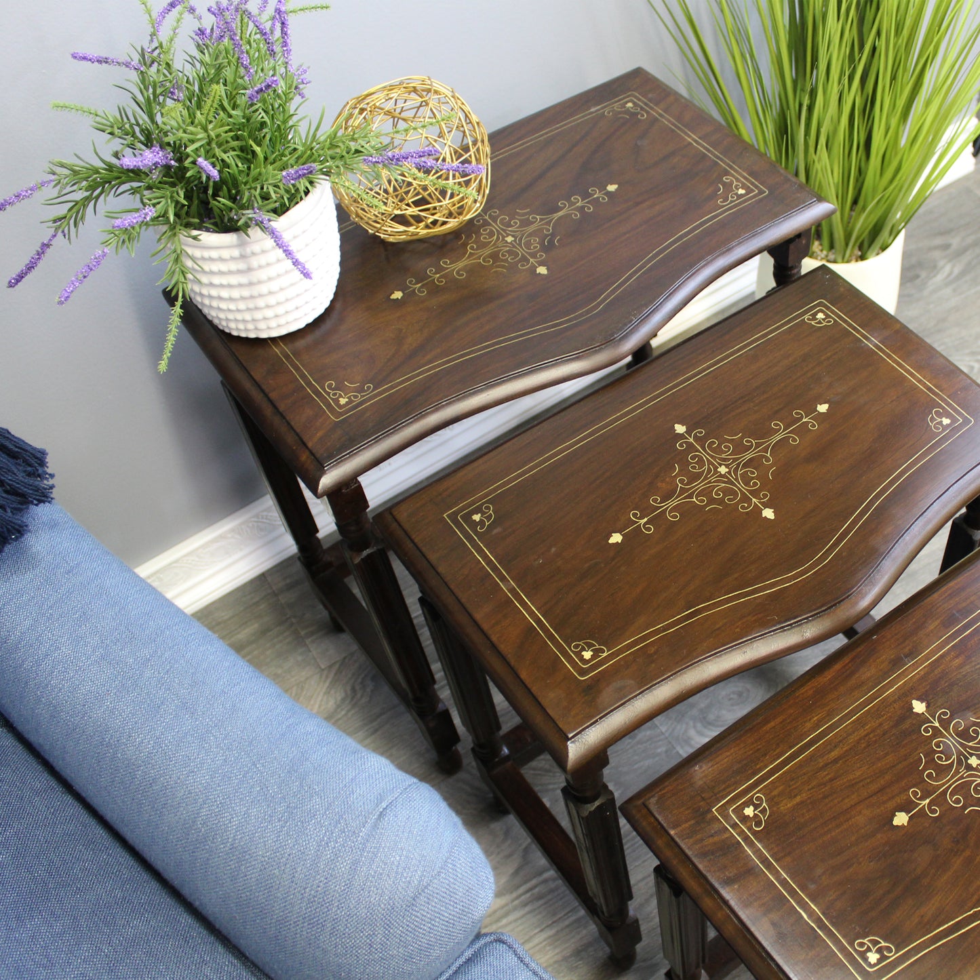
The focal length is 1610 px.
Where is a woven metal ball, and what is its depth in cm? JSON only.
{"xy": [424, 132], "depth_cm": 137.4}
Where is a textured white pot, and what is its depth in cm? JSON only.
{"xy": [266, 272], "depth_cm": 122.8}
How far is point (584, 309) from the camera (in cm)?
129.1
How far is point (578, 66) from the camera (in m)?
1.596
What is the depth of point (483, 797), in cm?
151.8
